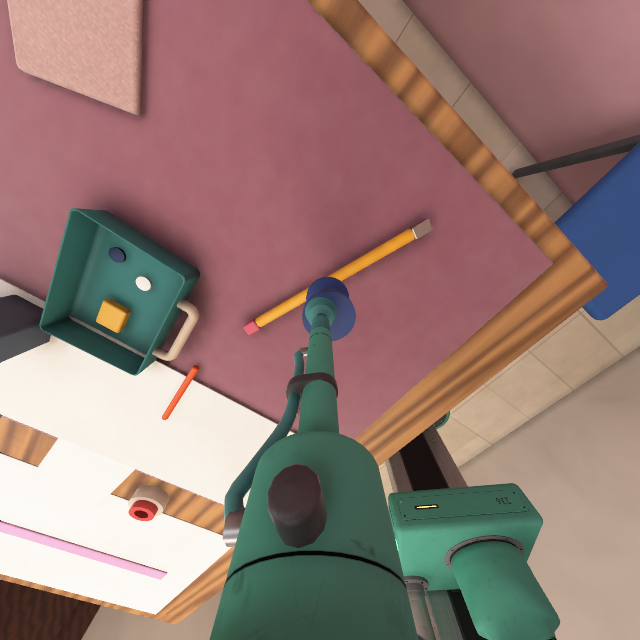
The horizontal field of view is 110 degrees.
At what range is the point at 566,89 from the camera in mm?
659

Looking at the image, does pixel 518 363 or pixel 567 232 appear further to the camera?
pixel 518 363

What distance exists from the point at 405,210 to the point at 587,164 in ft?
3.357

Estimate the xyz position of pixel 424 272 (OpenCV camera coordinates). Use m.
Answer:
(0.171, -0.078, 0.369)

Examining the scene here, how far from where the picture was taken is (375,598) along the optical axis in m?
0.042

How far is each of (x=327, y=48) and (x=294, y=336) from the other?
1.271ft

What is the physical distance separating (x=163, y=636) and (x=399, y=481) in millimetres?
1952

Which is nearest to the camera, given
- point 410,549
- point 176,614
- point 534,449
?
point 410,549

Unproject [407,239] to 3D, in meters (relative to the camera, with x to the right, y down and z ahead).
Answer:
(0.129, -0.119, 0.333)

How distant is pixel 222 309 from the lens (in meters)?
0.398

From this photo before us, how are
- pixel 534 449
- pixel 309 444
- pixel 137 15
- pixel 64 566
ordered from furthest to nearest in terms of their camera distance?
1. pixel 534 449
2. pixel 64 566
3. pixel 137 15
4. pixel 309 444

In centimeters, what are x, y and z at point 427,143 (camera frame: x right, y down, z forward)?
(14.4, -23.7, 30.2)

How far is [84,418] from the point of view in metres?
0.493

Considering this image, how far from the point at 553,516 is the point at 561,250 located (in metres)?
1.623

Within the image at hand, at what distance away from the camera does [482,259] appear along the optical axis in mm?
360

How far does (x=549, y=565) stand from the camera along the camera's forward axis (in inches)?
43.21

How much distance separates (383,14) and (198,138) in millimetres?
1003

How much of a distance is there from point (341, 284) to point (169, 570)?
118.6 centimetres

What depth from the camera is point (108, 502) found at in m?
0.633

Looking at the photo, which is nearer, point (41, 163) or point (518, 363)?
point (41, 163)

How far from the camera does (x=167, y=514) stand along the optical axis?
65.7 cm

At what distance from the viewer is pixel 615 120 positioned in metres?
0.643
